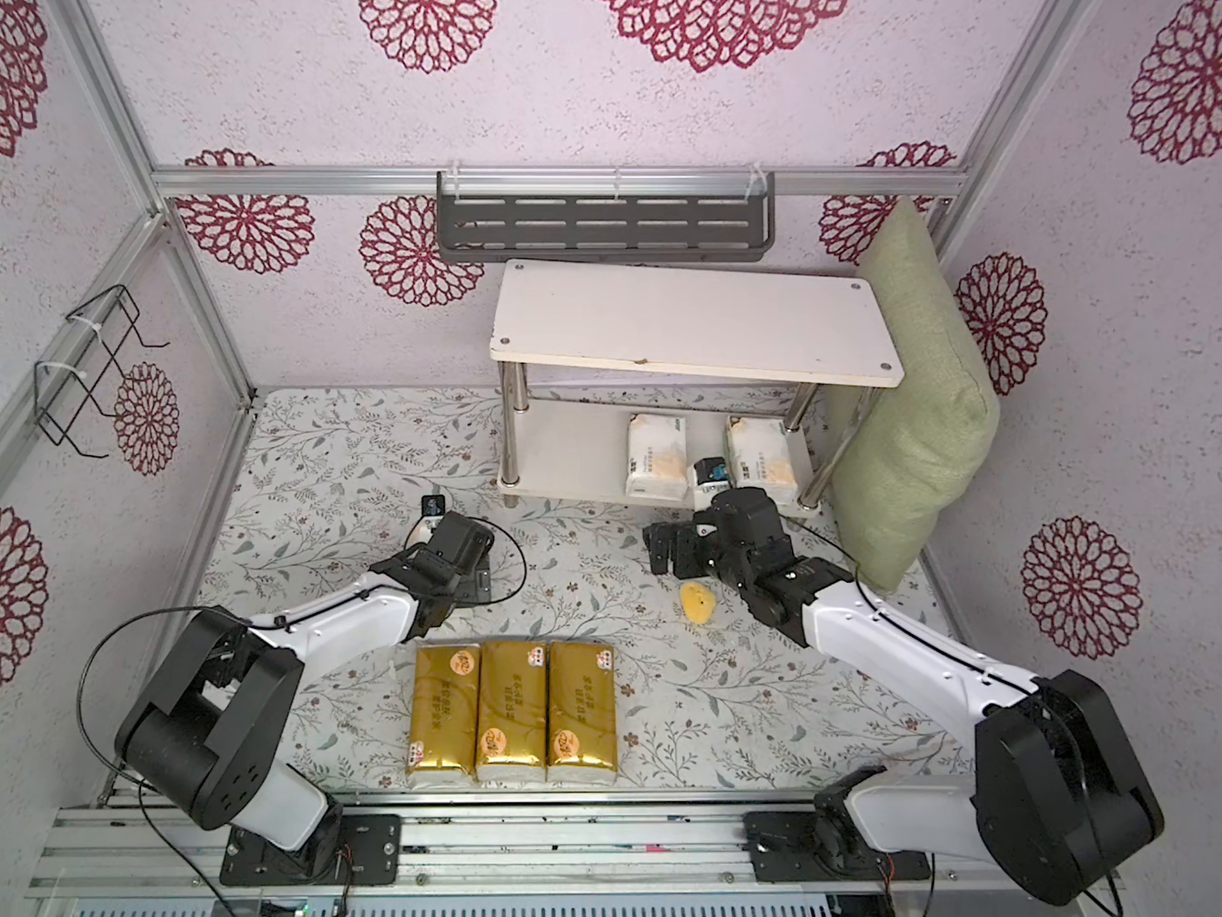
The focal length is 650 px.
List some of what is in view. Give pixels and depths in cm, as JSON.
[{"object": "green pillow", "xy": [909, 447], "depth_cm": 77.5}]
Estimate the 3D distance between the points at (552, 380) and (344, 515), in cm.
47.9
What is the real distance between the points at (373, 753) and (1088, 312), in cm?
103.0
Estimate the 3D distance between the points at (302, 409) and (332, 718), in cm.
58.6
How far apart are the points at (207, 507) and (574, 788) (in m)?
0.76
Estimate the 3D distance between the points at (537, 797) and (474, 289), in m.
0.79
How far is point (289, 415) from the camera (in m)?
1.20
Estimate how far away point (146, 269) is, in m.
0.92
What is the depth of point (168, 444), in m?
1.04
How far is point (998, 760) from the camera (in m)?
0.43
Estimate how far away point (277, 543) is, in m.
1.02
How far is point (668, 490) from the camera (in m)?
0.97
